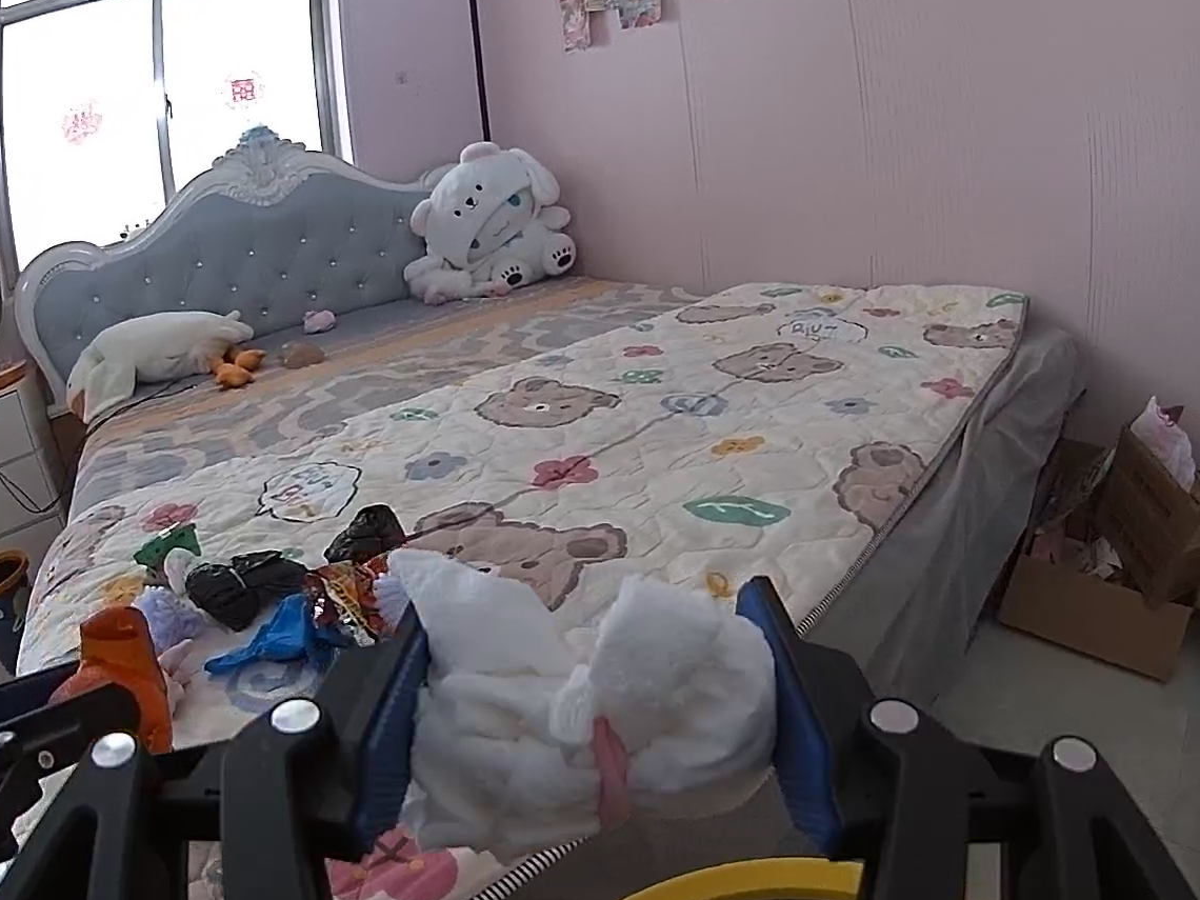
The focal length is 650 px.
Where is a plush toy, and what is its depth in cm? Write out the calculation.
Location: (491, 224)
Opposite edges: (425, 240), (559, 195)
Span in the image = √((559 − 425)² + (240 − 195)²) = 141 px
Real span ≈ 53.8 cm
Distance = focal length × real span ÷ span in the image = 650 × 53.8 ÷ 141 = 248.0 cm
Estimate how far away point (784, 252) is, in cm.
178.7
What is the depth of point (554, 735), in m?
0.090
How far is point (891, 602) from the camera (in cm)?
53.5
